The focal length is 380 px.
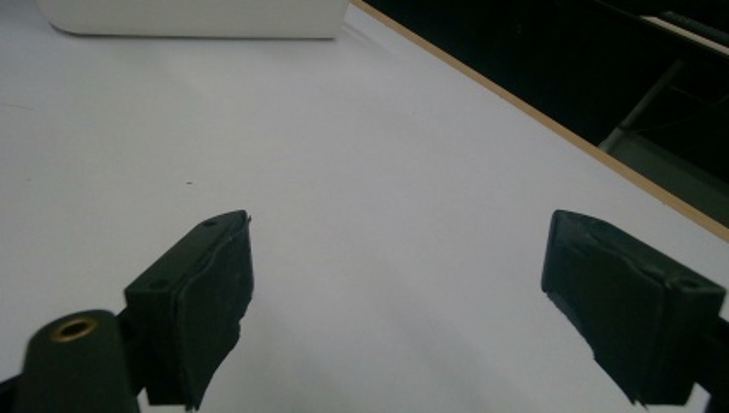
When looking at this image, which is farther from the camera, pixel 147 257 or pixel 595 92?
pixel 595 92

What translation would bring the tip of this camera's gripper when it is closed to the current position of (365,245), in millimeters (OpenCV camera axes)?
(-8, 15, 95)

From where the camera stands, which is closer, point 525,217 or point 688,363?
point 688,363

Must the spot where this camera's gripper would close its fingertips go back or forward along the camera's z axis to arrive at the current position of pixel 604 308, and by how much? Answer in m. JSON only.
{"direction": "back", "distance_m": 0.038}

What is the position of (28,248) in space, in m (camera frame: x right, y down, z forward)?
(-0.137, 0.017, 0.151)

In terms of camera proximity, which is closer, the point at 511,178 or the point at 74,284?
the point at 74,284

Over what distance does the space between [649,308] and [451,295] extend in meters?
0.138

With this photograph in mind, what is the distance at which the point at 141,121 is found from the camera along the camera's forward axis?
0.749 ft

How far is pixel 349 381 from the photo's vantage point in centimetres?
15.0

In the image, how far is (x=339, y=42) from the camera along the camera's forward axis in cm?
42.2

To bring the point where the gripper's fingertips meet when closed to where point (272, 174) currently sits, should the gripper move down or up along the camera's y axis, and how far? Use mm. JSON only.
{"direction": "up", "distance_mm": 26}

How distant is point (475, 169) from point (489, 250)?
9.0cm

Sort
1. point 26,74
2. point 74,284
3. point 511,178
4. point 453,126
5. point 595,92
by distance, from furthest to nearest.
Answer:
1. point 595,92
2. point 453,126
3. point 511,178
4. point 26,74
5. point 74,284

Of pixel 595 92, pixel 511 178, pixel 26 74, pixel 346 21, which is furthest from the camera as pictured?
pixel 595 92

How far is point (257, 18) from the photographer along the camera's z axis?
1.129 ft

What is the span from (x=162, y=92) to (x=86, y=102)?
4.5 centimetres

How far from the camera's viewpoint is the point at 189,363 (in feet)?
0.209

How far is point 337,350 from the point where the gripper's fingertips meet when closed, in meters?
0.074

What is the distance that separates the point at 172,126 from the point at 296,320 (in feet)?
0.499

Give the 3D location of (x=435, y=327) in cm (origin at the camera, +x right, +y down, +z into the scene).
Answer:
(3.5, 5.9, 18.1)

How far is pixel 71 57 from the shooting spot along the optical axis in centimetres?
25.4

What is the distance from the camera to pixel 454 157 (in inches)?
12.12

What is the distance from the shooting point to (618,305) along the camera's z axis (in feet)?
0.231

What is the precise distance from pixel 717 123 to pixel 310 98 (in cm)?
175.7

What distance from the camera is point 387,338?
17.0 cm

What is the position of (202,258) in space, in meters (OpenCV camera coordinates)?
(-0.031, 0.010, 0.071)

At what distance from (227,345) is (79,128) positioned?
0.200m
